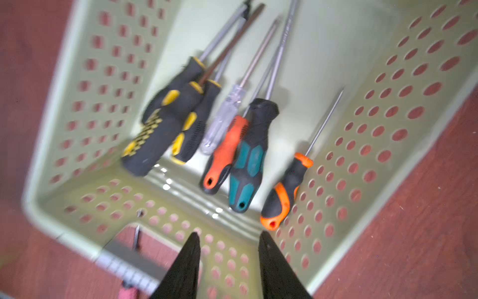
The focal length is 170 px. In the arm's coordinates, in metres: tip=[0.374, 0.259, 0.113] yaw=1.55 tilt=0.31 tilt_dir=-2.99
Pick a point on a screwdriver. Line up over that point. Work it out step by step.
Screwdriver: at (246, 171)
Spot straight below the gripper: (238, 191)
Error right in the image ≈ 0.008 m
Error up in the image ≈ 0.019 m
Image right, in the arm's axes = (cos(yaw), sin(yaw)) = (cos(1.55), sin(1.55)) = (0.021, 1.000)
Image up, in the arm's axes = (-sin(yaw), cos(yaw)) = (-1.000, 0.021)
Move = error right × image right + error up × image up = 0.008 × (0.021, 1.000) + 0.019 × (-1.000, 0.021) = (-0.019, 0.008) m
New position = tip + move = (0.374, 0.259) + (-0.019, 0.008) = (0.355, 0.267) m
Distance to move = √((-0.019)² + 0.008²) = 0.021 m
Lined up already (within 0.02 m)? 0.021 ≥ 0.02, so no
